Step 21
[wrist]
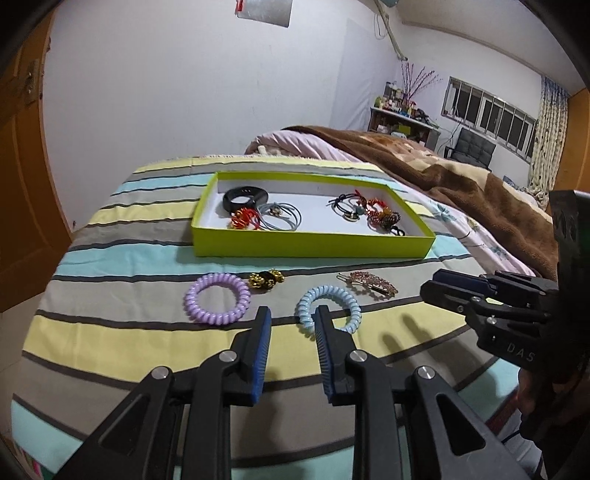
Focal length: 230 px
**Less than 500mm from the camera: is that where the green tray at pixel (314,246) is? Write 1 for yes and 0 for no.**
1

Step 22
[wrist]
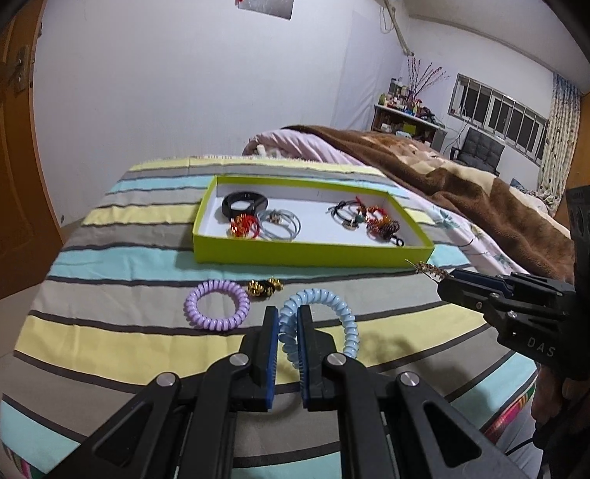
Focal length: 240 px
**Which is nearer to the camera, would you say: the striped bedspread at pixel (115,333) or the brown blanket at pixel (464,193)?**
striped bedspread

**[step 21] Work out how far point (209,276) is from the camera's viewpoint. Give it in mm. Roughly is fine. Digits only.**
186

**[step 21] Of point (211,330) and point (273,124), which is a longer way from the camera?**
point (273,124)

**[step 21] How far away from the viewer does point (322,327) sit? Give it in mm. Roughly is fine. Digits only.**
97

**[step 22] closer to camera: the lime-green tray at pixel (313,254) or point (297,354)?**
point (297,354)

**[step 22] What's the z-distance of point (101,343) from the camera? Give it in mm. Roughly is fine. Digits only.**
129

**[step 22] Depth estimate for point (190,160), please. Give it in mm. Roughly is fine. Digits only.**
442

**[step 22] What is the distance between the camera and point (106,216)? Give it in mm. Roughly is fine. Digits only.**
255

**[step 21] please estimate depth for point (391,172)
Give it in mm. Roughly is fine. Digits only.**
675

